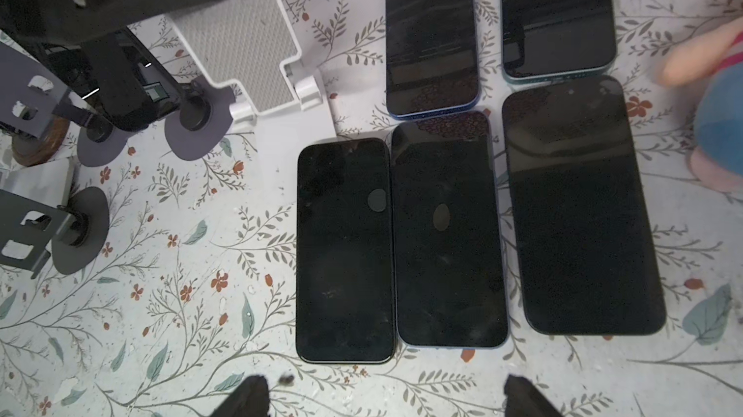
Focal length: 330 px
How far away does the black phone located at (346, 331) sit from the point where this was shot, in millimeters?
227mm.
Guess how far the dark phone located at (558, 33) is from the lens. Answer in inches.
8.9in.
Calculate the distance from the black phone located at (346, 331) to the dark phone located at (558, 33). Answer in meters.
0.241m.
